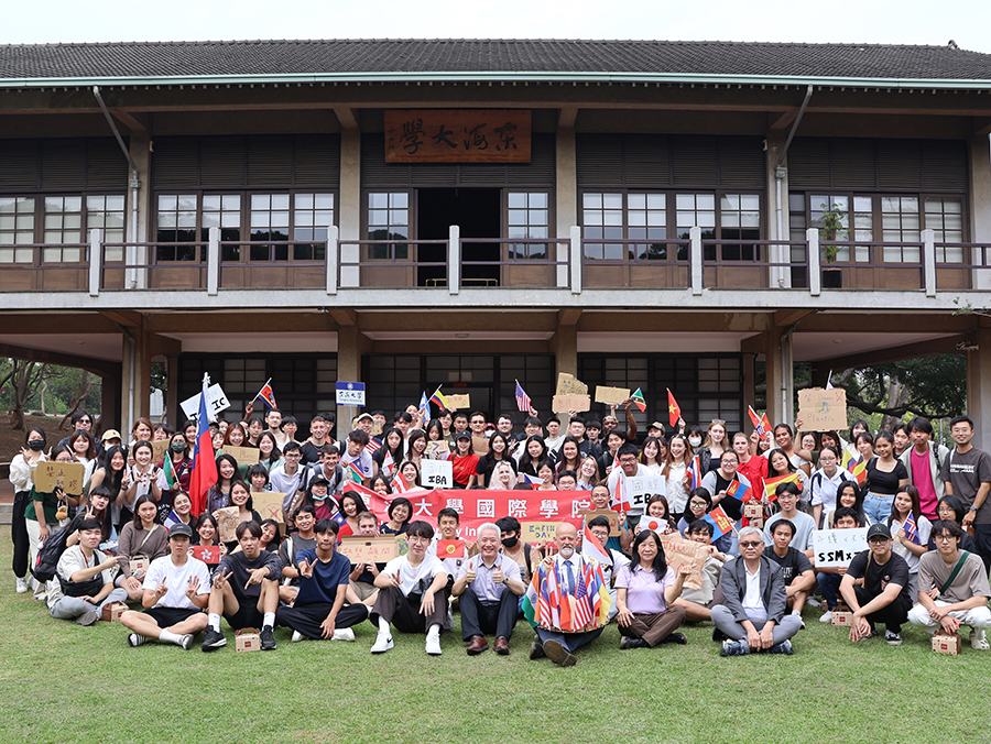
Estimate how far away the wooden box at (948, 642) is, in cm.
624.6
